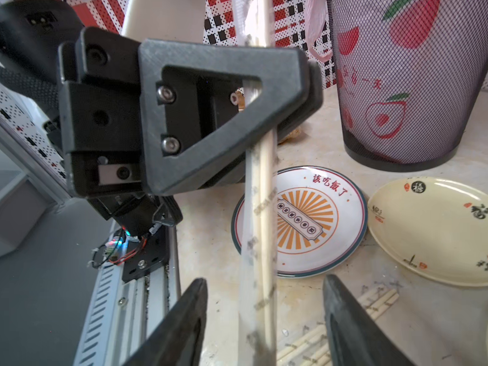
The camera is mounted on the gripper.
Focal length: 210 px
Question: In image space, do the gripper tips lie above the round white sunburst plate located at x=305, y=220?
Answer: No.

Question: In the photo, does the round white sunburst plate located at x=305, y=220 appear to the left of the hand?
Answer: No

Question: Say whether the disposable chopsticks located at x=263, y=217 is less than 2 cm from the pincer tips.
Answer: No

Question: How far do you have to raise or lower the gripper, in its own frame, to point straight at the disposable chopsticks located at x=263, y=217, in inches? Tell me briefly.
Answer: Shift 1.4 in up.

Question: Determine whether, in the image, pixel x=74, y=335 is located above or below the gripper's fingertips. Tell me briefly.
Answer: Pixel x=74, y=335 appears below the gripper's fingertips in the image.

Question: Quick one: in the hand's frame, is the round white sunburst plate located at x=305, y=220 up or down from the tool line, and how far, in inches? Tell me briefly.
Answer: You'd move 4.5 in down.

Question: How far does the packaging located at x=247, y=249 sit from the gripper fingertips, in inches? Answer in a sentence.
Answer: The distance from the fingertips to the packaging located at x=247, y=249 is 1.0 in.

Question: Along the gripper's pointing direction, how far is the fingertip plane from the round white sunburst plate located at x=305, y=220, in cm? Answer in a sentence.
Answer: Only counting the approach direction, the round white sunburst plate located at x=305, y=220 is forward of the fingertip plane by 19.7 cm.

